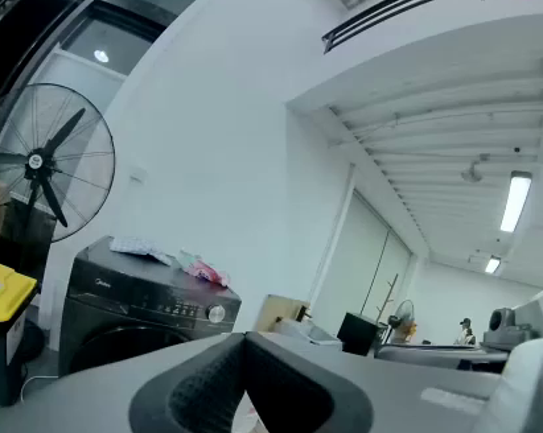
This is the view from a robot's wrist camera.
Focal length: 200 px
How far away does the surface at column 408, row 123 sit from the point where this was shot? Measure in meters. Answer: 1.69 m
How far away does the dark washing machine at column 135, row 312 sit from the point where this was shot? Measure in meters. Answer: 0.47 m
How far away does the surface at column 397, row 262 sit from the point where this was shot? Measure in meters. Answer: 3.85 m
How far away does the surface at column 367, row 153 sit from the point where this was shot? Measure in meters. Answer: 2.42 m
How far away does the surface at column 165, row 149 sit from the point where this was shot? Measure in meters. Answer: 1.17 m
